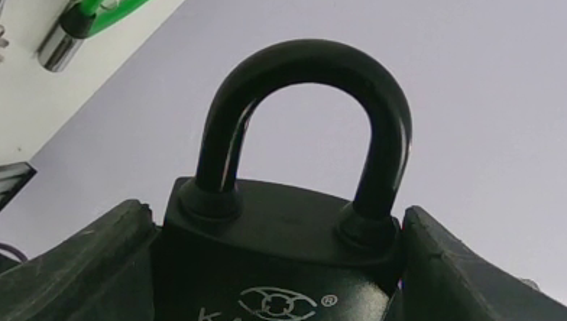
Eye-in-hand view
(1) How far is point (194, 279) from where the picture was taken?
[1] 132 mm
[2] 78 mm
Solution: [1]
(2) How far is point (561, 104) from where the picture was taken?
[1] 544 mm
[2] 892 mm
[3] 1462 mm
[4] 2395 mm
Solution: [2]
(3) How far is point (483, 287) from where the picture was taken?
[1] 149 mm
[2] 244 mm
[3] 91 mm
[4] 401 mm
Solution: [3]
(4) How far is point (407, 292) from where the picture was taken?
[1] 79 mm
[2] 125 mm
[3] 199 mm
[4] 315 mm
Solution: [2]
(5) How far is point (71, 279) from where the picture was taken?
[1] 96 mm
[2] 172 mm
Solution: [1]
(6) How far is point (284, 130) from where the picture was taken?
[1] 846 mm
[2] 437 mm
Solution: [1]
